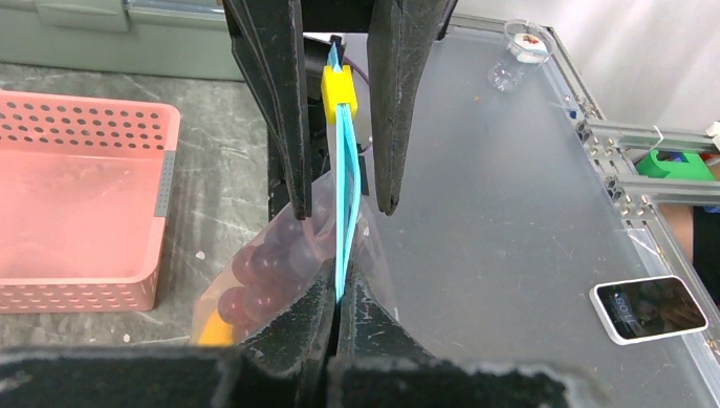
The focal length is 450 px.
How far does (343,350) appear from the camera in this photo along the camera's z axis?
0.256ft

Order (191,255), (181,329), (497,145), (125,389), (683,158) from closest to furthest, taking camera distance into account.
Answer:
(125,389), (181,329), (191,255), (497,145), (683,158)

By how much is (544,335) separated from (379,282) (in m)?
0.205

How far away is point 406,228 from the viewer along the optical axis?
1.846 ft

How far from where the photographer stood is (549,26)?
3.284ft

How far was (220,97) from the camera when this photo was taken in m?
0.624

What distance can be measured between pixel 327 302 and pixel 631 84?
135.8 centimetres

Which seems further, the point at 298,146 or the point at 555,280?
the point at 555,280

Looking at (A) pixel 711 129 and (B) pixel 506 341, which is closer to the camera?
(B) pixel 506 341

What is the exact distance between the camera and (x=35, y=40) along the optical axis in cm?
54.6

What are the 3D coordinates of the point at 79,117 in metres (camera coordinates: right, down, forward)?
(-0.296, -0.091, 0.479)

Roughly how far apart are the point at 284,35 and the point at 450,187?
1.689ft

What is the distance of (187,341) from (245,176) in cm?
20.9

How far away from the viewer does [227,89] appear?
0.636m

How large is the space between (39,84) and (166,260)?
1.005ft

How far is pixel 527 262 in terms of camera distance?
1.884 feet

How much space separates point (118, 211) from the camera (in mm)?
490

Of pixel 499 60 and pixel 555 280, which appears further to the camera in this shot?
pixel 499 60

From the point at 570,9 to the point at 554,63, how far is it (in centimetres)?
21.0

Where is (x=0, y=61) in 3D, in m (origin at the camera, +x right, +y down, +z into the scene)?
(-0.454, -0.180, 0.574)

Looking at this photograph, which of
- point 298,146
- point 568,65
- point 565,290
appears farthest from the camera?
point 568,65

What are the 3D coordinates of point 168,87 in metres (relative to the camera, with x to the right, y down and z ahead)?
(-0.258, -0.156, 0.613)

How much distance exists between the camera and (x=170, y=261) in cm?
47.2
